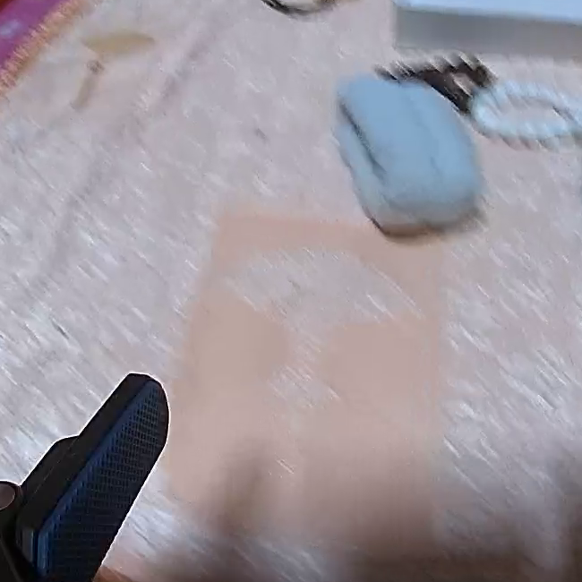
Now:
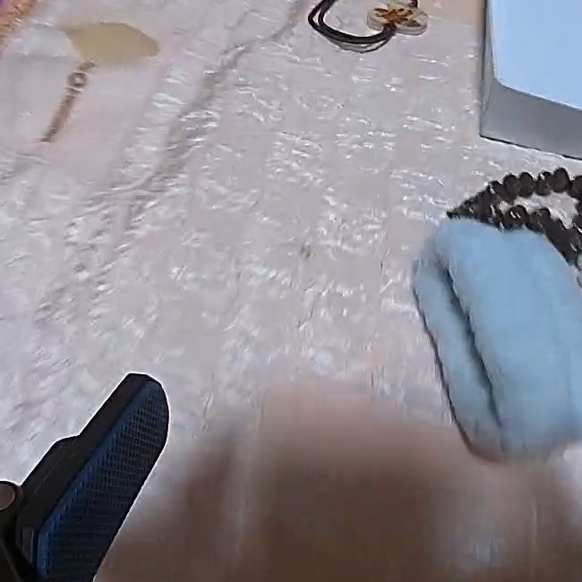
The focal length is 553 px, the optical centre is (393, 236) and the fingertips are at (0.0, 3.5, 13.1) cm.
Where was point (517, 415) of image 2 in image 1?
[398, 185]
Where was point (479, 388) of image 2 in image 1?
[376, 182]
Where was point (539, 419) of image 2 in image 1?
[411, 180]
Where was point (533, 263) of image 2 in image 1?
[409, 93]
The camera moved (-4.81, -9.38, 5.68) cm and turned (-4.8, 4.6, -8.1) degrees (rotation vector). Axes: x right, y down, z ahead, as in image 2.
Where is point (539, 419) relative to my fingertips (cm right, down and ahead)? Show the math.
Match in image 1: (411, 180)
Lens distortion: significant, but it mostly cancels in the depth
Corrected for the turn = (411, 180) rotated by (4.8, -4.6, 8.1) degrees = (378, 133)
Shift in y = 133 - 419 = -286 px
Pixels from centre = 133 - 236 = -103 px
Depth = (focal length * move down - pixels from centre * move ahead) / shift = (553 * (-9.38) - (-103) * 5.68) / (-286) = (-5187.14 - (-585.04)) / (-286) = -4602.1 / (-286) = 16.1 cm
Right of the camera: about 4.5 cm
Down from the camera: about 5.7 cm
Offset = (right, down, depth) - fingertips = (4.5, 5.7, 16.1) - (0.0, 3.5, 13.1) = (4.5, 2.2, 3.0) cm
Between the fingers? no
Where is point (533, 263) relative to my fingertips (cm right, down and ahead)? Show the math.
Match in image 1: (409, 93)
Lens distortion: small
Corrected for the turn = (409, 93) rotated by (4.8, -4.6, 8.1) degrees = (388, 43)
Shift in y = 43 - 263 = -220 px
Pixels from centre = 43 - 236 = -193 px
Depth = (focal length * move down - pixels from centre * move ahead) / shift = (553 * (-9.38) - (-193) * 5.68) / (-220) = (-5187.14 - (-1096.24)) / (-220) = -4090.9 / (-220) = 18.6 cm
Right of the camera = (x - centre x) * depth / focal length = (533 - 393) * 18.6 / 553 = 4.7 cm
Down from the camera = (y - centre y) * depth / focal length = (263 - 236) * 18.6 / 553 = 0.9 cm
Offset = (right, down, depth) - fingertips = (4.7, 0.9, 18.6) - (0.0, 3.5, 13.1) = (4.7, -2.6, 5.5) cm
Between the fingers? no
